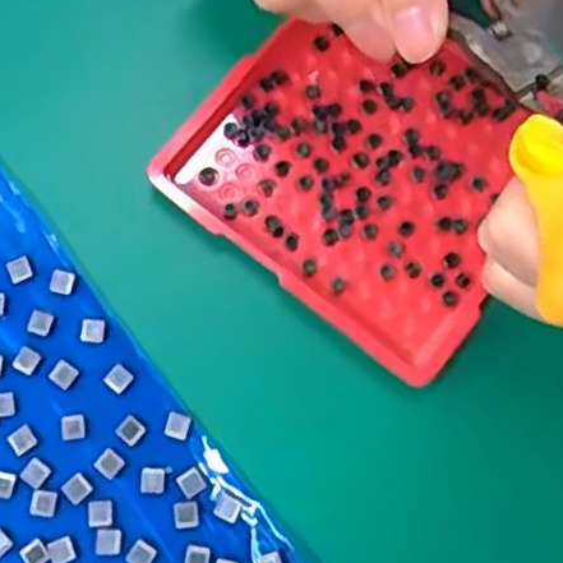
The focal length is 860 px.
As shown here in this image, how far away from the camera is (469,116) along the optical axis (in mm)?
265

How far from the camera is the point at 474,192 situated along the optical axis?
0.850 feet

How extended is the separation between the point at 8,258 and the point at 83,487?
68mm

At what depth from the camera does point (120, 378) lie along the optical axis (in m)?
0.238

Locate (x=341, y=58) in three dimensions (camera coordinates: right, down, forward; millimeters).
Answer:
(19, -70, 267)

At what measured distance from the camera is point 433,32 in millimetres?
200

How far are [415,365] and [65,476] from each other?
0.100 m

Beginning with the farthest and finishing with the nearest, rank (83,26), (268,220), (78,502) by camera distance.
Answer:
(83,26) > (268,220) > (78,502)

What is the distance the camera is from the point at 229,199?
0.836ft

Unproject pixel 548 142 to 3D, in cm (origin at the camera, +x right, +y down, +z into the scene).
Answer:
(5.6, -2.9, 18.2)

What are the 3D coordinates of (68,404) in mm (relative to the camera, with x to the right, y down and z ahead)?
(-59, 34, 236)

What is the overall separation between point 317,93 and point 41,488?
0.140 m

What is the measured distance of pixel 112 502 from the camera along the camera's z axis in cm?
23.1

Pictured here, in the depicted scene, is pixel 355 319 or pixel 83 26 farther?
pixel 83 26

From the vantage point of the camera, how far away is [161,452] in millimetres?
235

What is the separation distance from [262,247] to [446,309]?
56 millimetres

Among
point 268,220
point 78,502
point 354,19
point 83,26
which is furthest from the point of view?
point 83,26

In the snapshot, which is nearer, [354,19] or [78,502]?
[354,19]

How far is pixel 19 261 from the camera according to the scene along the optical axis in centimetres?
24.3

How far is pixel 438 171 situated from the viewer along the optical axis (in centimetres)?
26.0

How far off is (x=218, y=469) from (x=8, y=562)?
0.060 metres

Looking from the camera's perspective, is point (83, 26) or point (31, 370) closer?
point (31, 370)
